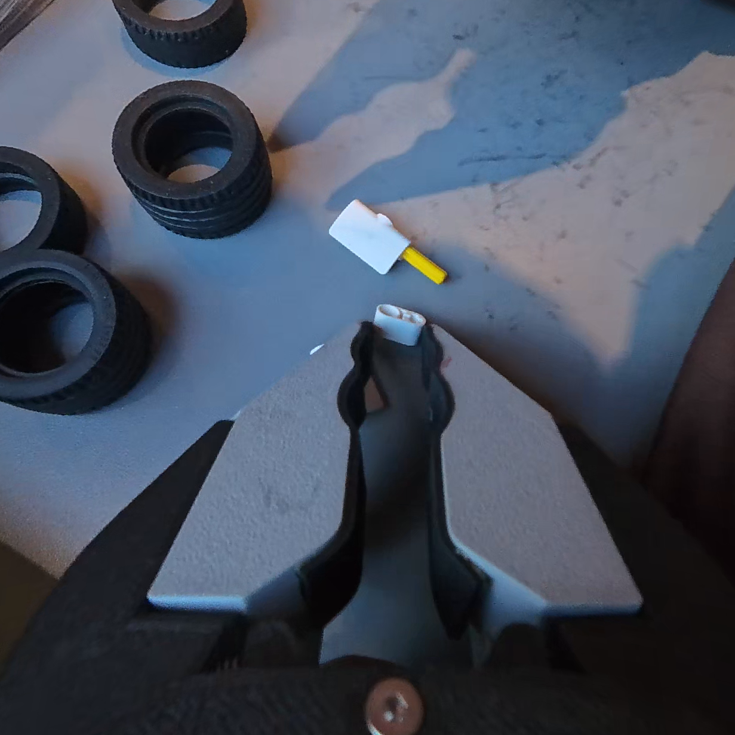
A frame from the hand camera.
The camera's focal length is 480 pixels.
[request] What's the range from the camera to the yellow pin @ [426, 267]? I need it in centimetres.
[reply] About 15.5 cm from the camera.
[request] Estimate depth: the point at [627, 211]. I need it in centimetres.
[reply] Approximately 16.7 cm.
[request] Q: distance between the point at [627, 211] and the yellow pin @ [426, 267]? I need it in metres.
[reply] Just about 0.079 m.
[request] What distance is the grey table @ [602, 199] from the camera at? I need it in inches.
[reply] Close to 6.6 in.
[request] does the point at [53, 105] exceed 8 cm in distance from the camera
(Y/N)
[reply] Y
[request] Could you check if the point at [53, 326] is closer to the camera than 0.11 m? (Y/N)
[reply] N
